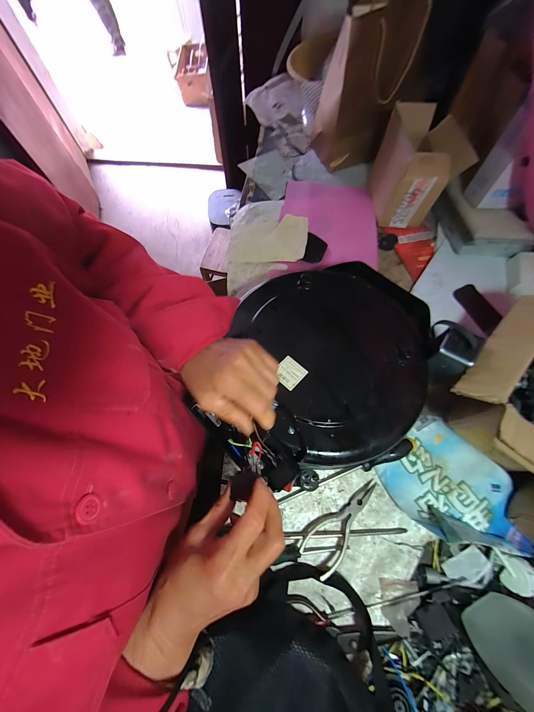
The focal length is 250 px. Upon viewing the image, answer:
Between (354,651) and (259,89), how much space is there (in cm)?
152.0

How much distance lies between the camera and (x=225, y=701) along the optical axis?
10.44 inches

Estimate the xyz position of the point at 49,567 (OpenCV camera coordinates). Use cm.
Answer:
(-12.3, 12.0, 14.2)

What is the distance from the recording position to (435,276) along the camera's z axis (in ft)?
1.780

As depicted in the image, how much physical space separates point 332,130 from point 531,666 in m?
1.043

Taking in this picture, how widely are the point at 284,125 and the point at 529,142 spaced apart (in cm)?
67.3

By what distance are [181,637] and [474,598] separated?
38.0 cm

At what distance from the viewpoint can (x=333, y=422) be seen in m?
0.335

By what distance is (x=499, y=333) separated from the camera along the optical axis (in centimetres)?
37.9

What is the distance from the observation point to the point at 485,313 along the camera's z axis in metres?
0.506

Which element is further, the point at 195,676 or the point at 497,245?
the point at 497,245

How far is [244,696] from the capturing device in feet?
0.879

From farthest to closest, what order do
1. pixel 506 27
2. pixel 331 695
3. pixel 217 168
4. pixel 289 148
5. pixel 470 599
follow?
pixel 217 168, pixel 289 148, pixel 506 27, pixel 470 599, pixel 331 695

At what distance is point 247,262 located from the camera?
1.909ft

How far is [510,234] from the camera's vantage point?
50.1 centimetres

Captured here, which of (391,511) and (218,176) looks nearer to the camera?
(391,511)

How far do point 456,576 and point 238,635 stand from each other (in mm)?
304

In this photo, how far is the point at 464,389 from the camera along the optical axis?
0.344 metres

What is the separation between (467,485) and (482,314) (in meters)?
0.334

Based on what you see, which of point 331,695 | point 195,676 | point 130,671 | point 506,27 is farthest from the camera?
point 506,27

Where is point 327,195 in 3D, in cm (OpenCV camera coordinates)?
(15.8, -42.0, 65.4)

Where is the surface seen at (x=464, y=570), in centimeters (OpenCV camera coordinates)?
(27.8, 30.1, 35.1)

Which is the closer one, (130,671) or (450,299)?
(130,671)
